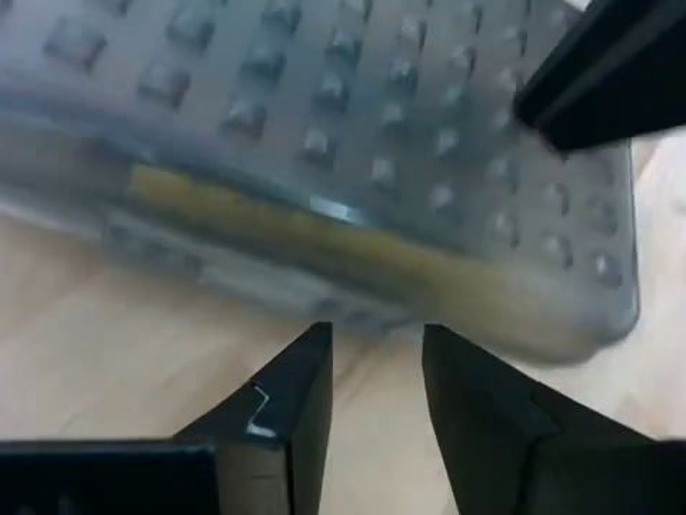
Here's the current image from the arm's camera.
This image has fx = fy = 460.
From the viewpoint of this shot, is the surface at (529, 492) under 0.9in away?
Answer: No.
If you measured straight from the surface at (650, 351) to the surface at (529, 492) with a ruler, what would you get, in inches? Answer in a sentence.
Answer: The 3D distance between the surface at (650, 351) and the surface at (529, 492) comes to 7.1in.
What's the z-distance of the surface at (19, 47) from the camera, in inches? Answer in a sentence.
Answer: Looking through the camera, the surface at (19, 47) is about 3.6in away.
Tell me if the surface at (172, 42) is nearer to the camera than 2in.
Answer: No.
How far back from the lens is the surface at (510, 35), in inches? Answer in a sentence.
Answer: The estimated depth of the surface at (510, 35) from the camera is 6.4in.
